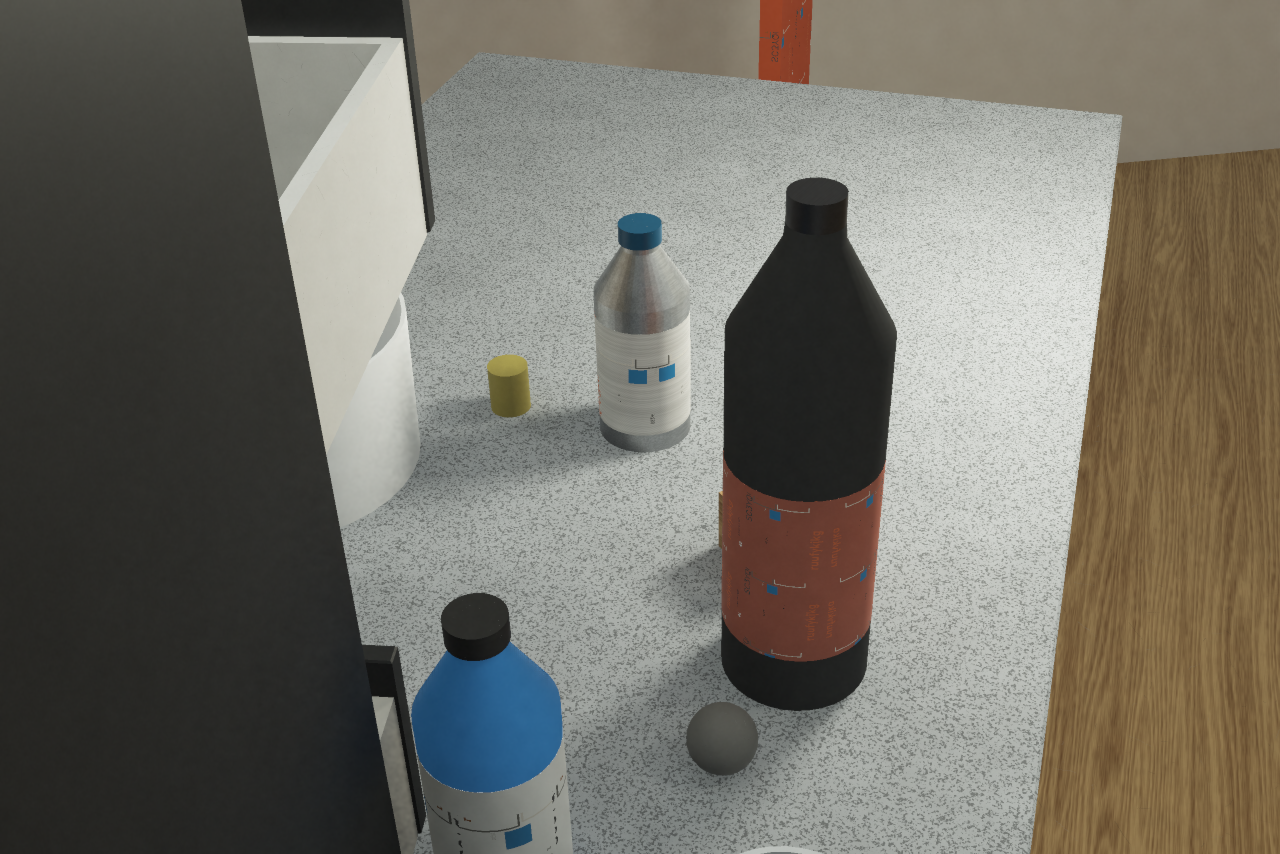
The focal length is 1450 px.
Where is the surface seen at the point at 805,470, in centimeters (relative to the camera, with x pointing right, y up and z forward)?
(8.5, -2.2, 74.1)

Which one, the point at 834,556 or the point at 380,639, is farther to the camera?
the point at 380,639

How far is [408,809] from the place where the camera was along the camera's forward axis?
2.445ft

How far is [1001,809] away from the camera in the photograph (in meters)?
0.781

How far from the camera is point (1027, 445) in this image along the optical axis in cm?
104.7

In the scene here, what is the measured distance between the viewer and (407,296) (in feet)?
4.080

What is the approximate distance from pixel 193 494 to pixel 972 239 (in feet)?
3.259

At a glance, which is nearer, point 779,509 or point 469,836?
point 469,836

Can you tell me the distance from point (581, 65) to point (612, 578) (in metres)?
0.887

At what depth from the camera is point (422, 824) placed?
769mm

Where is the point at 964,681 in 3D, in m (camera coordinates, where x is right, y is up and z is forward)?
(0.192, -0.151, 0.858)

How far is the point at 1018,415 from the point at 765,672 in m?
0.356

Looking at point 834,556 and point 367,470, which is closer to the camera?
point 834,556

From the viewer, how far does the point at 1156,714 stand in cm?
197.0

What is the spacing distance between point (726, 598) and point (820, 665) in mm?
65

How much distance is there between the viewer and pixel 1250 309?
281.8 centimetres

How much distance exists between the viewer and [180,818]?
1.393 ft
